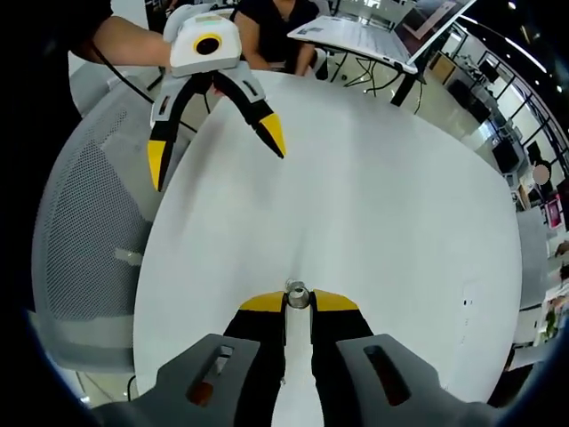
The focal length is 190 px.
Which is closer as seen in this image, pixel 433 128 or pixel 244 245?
pixel 244 245

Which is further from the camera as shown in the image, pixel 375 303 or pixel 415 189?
pixel 415 189

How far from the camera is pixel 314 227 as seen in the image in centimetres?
25.2

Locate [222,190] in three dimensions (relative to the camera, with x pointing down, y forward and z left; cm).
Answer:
(-2.8, 25.5, 9.9)

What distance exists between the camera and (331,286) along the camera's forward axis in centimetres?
22.4

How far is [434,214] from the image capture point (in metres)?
0.29

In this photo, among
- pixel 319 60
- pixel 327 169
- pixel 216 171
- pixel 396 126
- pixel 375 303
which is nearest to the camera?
pixel 375 303

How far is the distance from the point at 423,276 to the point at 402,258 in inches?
2.28

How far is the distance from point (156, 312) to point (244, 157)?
26.9 cm

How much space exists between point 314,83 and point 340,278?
43.4 centimetres

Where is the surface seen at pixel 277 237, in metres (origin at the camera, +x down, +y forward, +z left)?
(0.035, 0.240, 0.018)

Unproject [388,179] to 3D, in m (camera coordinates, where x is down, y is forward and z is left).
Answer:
(-0.055, 0.300, -0.169)

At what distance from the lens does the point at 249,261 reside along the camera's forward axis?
225mm

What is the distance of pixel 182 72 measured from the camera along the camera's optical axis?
0.13 m

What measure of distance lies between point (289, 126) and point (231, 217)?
0.627 feet

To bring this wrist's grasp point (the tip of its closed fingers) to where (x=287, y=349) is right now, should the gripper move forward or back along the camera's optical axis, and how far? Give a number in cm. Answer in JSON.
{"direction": "forward", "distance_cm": 6.2}

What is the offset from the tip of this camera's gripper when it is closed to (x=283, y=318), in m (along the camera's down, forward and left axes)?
(-0.011, -0.046, 0.008)

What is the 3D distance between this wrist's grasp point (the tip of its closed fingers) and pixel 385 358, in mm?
89

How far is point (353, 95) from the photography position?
0.39 meters

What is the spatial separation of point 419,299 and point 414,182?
0.21m

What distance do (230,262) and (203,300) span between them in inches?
2.46

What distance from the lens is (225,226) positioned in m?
0.24

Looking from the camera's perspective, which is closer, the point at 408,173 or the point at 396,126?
the point at 408,173

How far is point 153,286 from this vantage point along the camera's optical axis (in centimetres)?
19.1

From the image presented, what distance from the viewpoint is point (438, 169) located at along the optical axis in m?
0.34

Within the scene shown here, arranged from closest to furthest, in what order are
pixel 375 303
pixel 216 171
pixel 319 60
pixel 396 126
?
pixel 375 303, pixel 216 171, pixel 396 126, pixel 319 60

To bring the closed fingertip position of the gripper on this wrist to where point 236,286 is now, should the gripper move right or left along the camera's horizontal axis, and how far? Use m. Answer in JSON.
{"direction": "left", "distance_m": 0.072}
